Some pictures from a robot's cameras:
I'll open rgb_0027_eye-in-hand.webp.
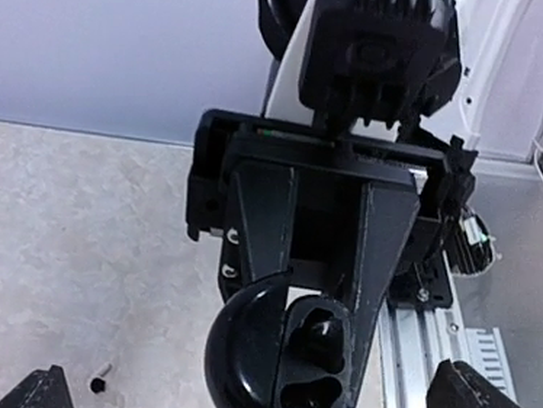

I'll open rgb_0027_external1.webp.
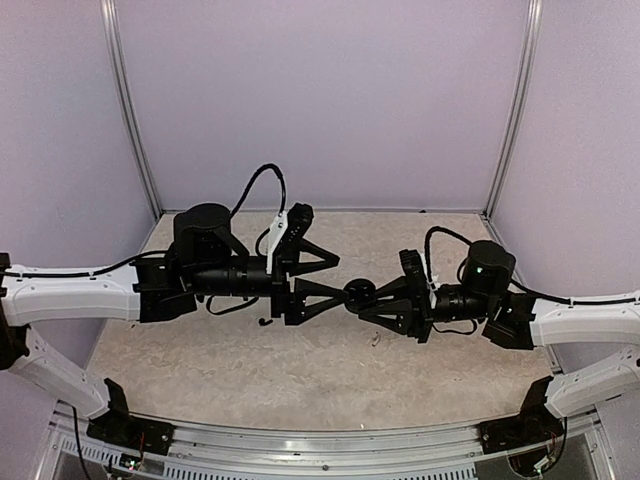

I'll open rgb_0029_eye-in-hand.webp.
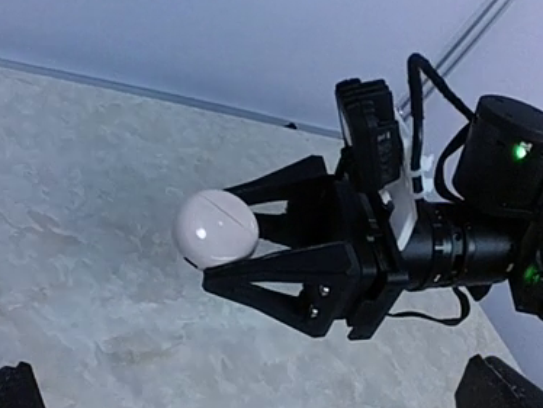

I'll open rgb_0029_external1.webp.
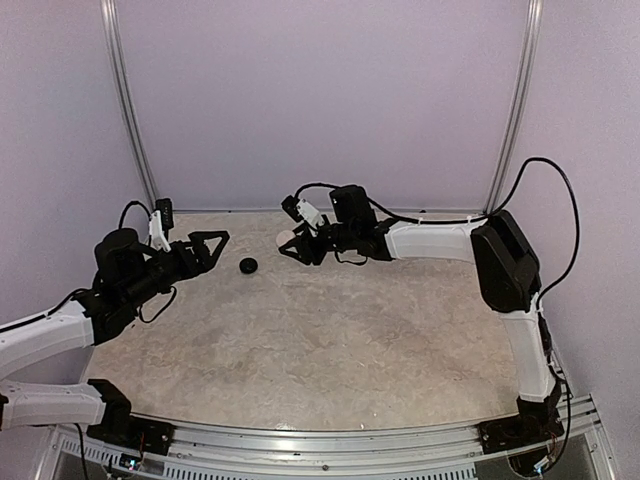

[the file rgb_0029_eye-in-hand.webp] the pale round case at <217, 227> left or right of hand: Left
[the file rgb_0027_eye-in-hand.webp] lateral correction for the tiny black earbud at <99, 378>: Left
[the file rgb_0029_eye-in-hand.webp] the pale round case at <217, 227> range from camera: 27.9 centimeters
